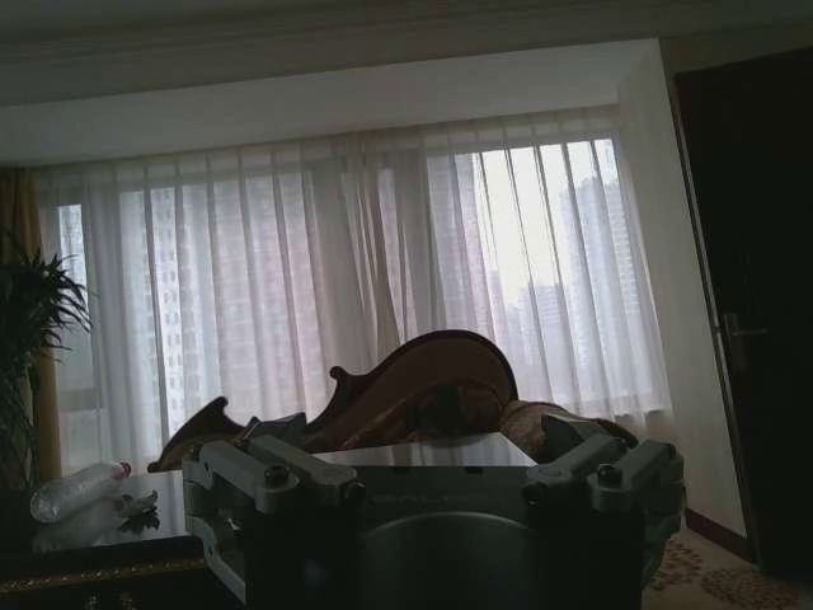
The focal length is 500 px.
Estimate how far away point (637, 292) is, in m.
2.942
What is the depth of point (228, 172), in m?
2.942
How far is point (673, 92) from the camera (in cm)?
200.5
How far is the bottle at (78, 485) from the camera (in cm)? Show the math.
Real span ≈ 5.7 cm
Endpoints: (73, 473), (87, 505)
Apparent span = √((87 − 73)² + (505 − 473)²) = 35 px
Distance = focal length × real span ÷ apparent span = 500 × 5.7 ÷ 35 = 81.4 cm
